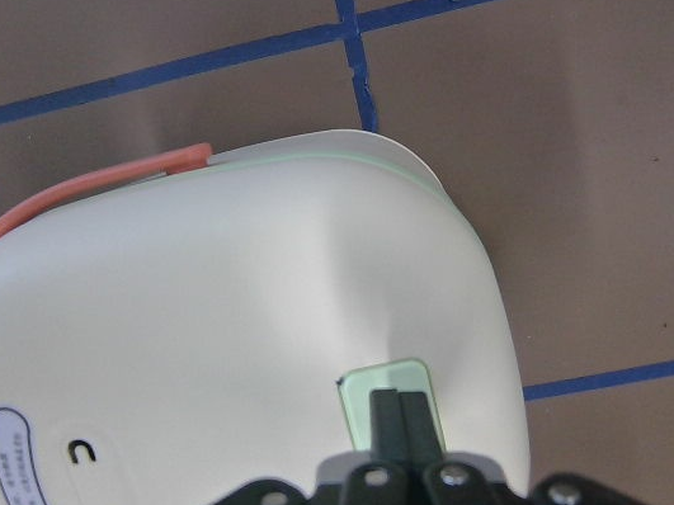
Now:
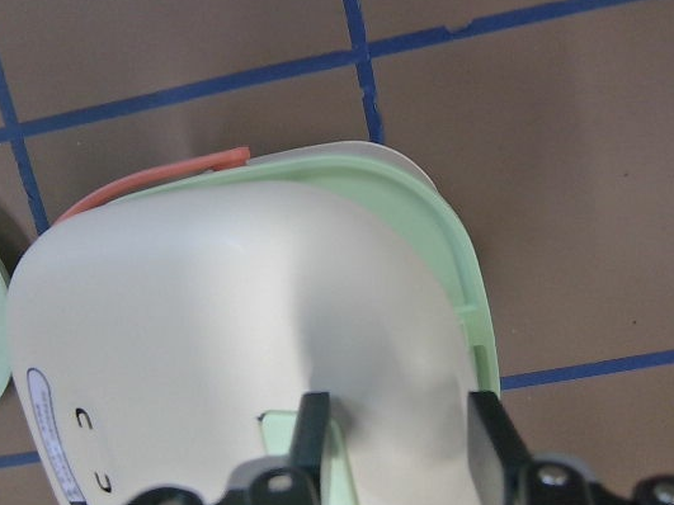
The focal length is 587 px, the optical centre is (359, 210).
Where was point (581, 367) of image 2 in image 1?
[604, 376]
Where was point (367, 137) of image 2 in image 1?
[359, 125]
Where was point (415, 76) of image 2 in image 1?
[413, 53]
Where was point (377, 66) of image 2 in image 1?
[368, 42]
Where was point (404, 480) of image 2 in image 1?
out of view
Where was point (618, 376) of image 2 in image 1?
[645, 385]
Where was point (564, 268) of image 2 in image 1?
[584, 267]
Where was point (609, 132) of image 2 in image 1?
[636, 112]
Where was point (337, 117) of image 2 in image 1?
[323, 101]
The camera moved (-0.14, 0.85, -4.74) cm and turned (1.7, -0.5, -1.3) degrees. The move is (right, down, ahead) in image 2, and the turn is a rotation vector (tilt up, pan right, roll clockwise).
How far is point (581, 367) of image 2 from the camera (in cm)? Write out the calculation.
Match in image 1: (604, 376)
Lens distortion: small
With the camera's turn undone = (604, 376) rotated by (-1.7, 0.5, 1.3) degrees = (608, 401)
Parallax in y = 401 - 367 = 34 px
Pixels from centre = 401 - 210 = 191 px
Depth = (focal length · move down - pixels from centre · move ahead) / parallax = (587 · 0.85 - 191 · (-4.74)) / 34 = (498.95 - (-905.34)) / 34 = 1404.29 / 34 = 41.3 cm
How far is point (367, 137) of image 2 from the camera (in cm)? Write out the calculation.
Match in image 1: (359, 125)
Lens distortion: small
With the camera's turn undone = (359, 125) rotated by (-1.7, 0.5, 1.3) degrees = (366, 143)
Parallax in y = 143 - 137 = 6 px, too small to triangulate
Depth ≈ 38.4 cm
